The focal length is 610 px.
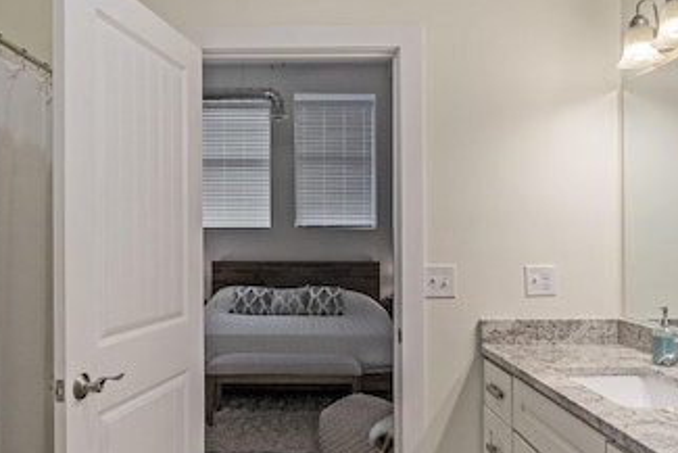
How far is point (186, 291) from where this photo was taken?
2150 millimetres

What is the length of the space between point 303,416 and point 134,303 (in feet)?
8.68

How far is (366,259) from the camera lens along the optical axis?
5.72m

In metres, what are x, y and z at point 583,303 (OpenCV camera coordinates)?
(0.94, 0.30, 2.37)

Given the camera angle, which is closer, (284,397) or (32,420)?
(32,420)

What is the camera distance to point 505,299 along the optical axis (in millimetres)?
2344

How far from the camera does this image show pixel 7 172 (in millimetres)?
1844

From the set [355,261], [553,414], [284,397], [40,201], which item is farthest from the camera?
[355,261]

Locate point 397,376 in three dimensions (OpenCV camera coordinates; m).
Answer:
(0.22, 0.58, 2.34)

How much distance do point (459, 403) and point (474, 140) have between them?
101 cm

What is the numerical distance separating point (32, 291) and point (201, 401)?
720 millimetres

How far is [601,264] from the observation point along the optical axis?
237cm

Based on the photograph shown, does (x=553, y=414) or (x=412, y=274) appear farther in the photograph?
(x=412, y=274)

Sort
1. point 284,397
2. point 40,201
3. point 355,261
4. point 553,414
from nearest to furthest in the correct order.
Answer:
point 553,414 < point 40,201 < point 284,397 < point 355,261

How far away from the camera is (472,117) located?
2.35 m

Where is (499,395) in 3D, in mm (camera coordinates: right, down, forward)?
(555, 588, 2107)

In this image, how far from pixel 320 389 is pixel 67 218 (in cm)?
340

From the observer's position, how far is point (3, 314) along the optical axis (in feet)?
6.00

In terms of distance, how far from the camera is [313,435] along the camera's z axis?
12.5 feet

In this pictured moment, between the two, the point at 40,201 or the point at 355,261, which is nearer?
the point at 40,201

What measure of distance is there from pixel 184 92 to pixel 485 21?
45.9 inches

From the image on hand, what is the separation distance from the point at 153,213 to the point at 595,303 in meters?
1.68

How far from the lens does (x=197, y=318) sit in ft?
7.30
